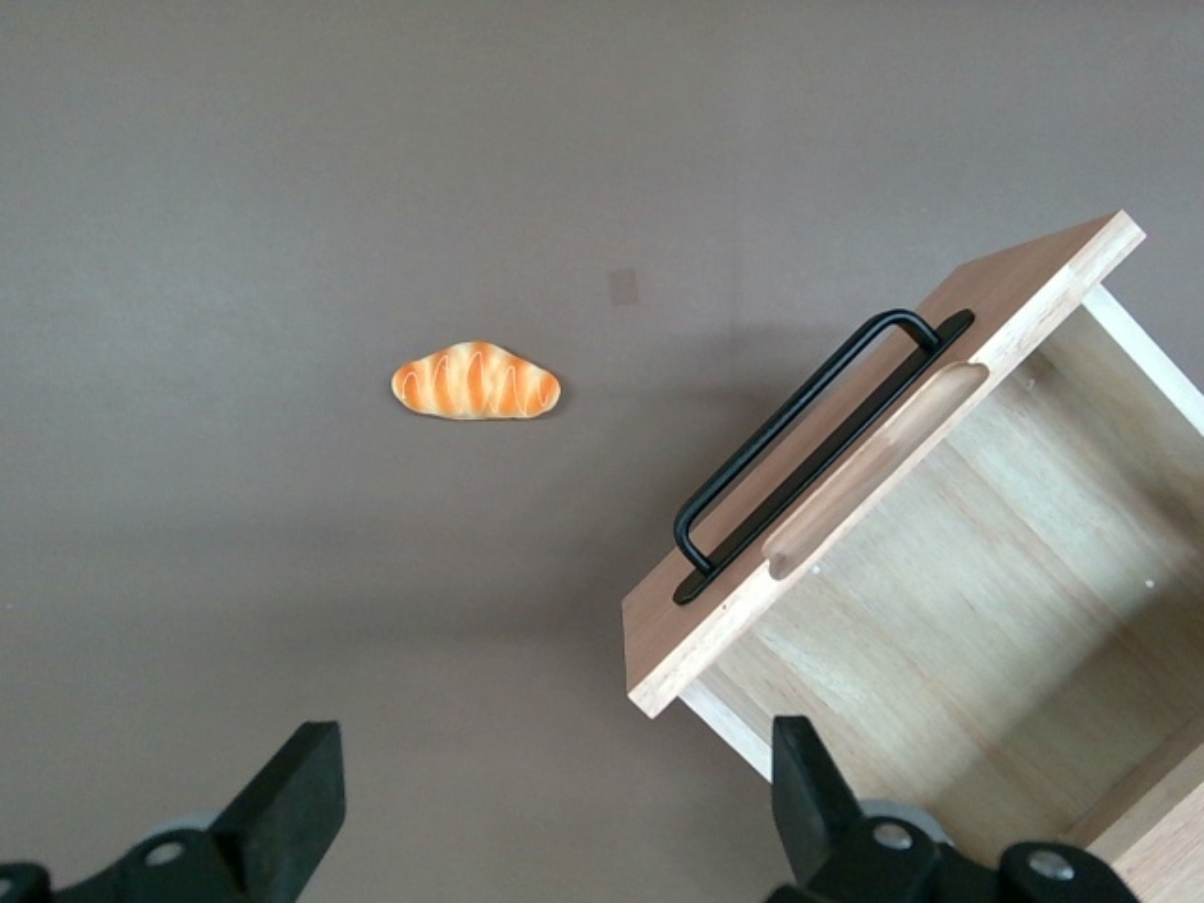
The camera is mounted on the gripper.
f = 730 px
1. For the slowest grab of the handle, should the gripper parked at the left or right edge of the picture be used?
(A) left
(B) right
(A) left
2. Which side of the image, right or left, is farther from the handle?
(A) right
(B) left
(B) left
